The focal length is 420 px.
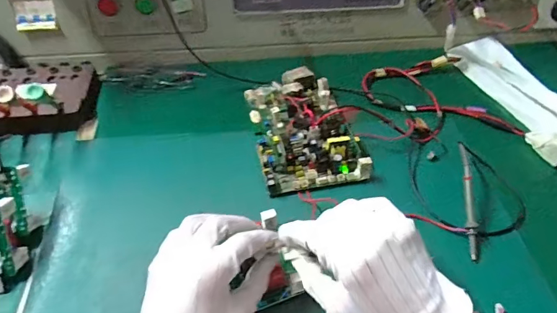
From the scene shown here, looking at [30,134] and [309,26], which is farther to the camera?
[309,26]

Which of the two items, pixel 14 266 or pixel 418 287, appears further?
pixel 14 266

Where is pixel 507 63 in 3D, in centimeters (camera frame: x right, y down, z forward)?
(36.4, -14.8, 64.8)

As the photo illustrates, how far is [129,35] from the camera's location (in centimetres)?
62.6

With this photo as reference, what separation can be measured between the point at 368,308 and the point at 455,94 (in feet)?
1.521

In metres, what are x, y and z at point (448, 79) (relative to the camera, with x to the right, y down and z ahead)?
(0.275, -0.125, 0.660)

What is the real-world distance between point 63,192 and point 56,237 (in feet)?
0.219

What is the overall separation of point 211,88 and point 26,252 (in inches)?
12.43

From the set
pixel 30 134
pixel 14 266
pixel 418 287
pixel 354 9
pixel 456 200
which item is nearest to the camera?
pixel 418 287

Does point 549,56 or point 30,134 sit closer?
point 30,134

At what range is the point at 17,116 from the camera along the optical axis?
1.786ft

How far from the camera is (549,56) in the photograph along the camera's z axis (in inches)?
28.09

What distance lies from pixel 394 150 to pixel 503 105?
0.701ft

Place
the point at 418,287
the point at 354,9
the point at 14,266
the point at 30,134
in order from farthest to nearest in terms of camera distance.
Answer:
the point at 354,9 > the point at 30,134 > the point at 14,266 > the point at 418,287

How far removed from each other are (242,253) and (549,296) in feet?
0.978

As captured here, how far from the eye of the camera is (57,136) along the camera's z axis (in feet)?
1.819

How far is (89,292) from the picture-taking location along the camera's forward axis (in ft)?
1.301

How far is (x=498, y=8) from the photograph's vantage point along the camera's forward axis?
676mm

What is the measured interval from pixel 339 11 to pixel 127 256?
18.50 inches

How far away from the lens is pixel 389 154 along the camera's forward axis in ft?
1.676

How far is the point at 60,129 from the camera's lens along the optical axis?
555mm

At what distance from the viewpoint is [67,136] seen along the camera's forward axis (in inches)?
21.83

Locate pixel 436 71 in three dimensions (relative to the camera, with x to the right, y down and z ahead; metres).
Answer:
(0.262, -0.140, 0.677)
